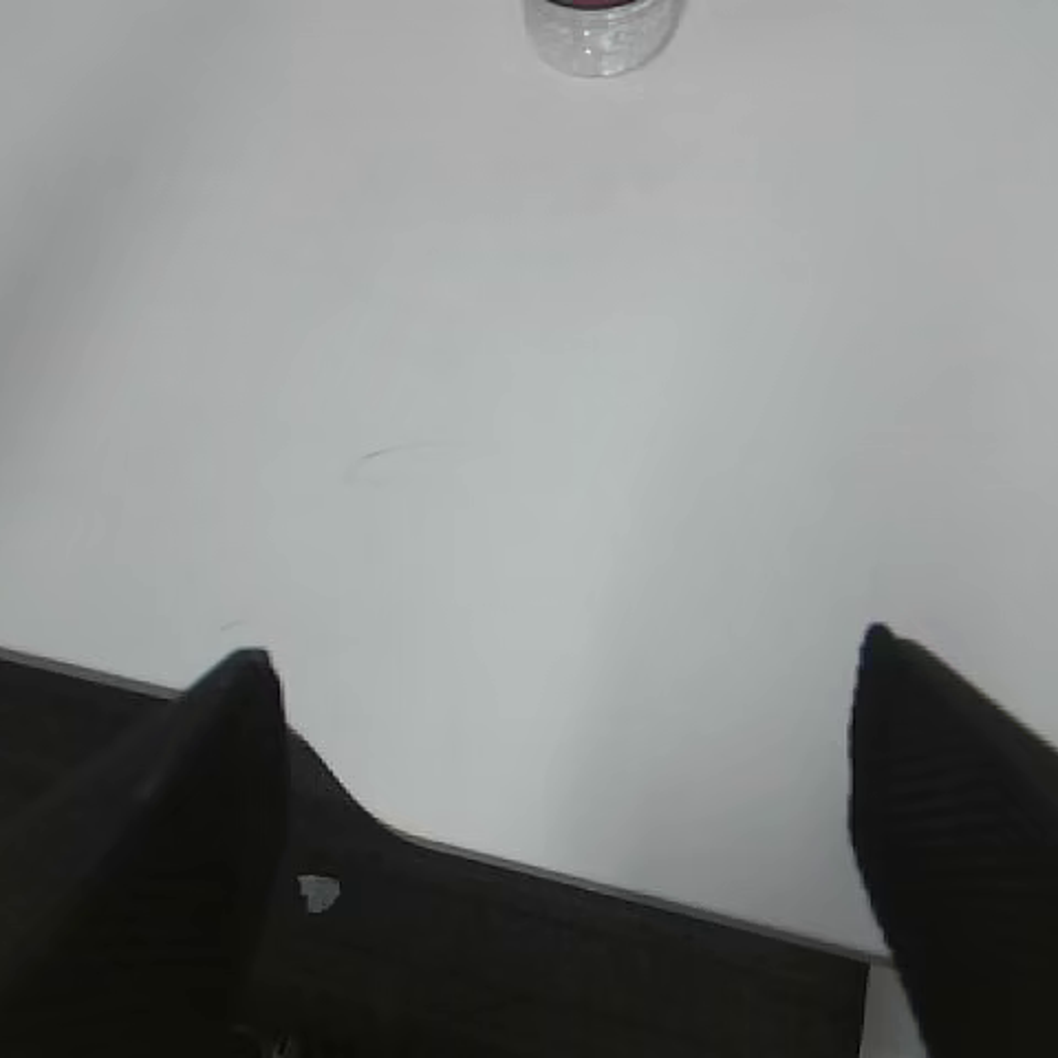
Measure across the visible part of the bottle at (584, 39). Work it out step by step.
Actual size ≈ 5.9 cm
Edge pixels: (532, 39), (668, 39)
Size in pixels = 668 − 532 = 136 px
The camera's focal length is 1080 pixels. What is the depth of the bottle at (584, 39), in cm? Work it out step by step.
Distance from the camera = focal length × actual size ÷ size in pixels = 1080 × 5.9 ÷ 136 = 46.9 cm
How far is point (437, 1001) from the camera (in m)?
1.08
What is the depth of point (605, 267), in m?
0.42
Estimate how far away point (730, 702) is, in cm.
33.3
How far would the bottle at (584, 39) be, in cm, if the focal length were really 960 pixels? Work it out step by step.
Distance from the camera = focal length × actual size ÷ size in pixels = 960 × 5.9 ÷ 136 = 41.6 cm
